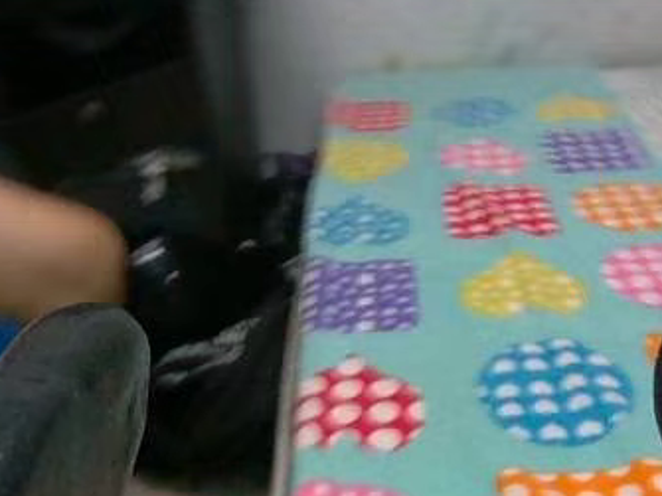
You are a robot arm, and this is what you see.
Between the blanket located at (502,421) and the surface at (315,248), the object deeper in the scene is the surface at (315,248).
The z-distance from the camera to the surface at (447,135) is 119.0 cm.
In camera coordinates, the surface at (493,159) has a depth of 110.6 cm.
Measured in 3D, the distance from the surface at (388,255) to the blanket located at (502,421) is 29.4 cm.
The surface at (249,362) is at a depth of 104.3 cm.
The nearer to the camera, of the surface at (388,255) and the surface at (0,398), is the surface at (0,398).
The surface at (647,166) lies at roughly 104.7 cm from the camera.
